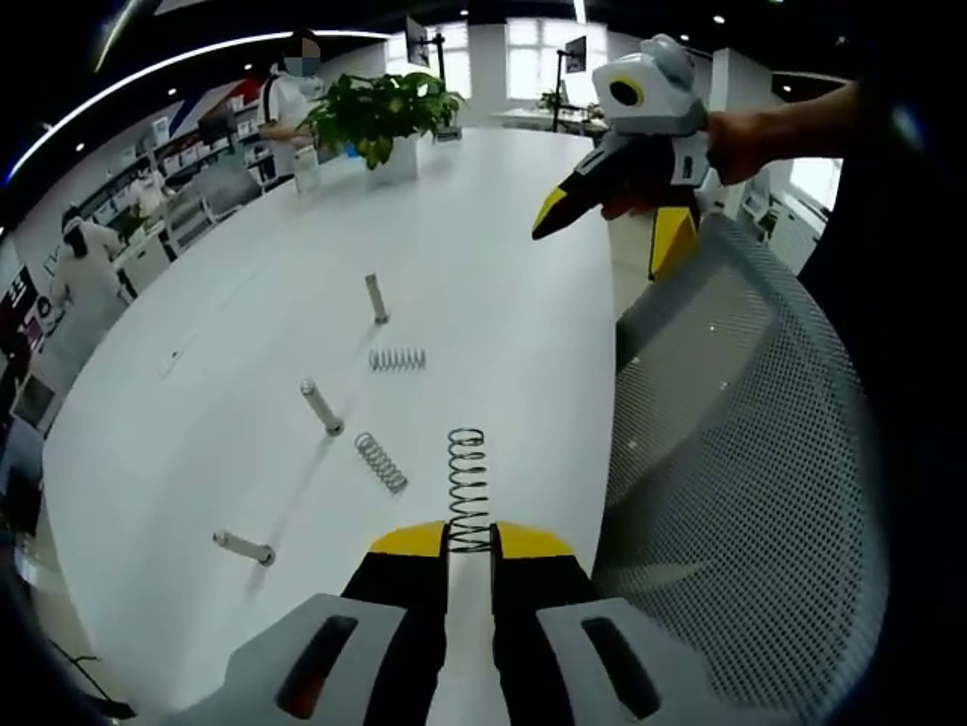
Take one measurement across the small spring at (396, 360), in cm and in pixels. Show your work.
Real span ≈ 5.4 cm
Edges: (369, 361), (425, 359)
Apparent span = √((425 - 369)² + (361 - 359)²) = 56 px
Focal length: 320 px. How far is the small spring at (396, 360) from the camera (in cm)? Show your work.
Distance = focal length · real span / apparent span = 320 · 5.4 / 56 = 30.9 cm
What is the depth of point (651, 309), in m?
0.28
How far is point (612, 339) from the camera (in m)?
0.30
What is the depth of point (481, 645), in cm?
14.7
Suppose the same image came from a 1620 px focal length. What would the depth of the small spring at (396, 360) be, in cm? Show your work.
Distance = focal length · real span / apparent span = 1620 · 5.4 / 56 = 156.2 cm
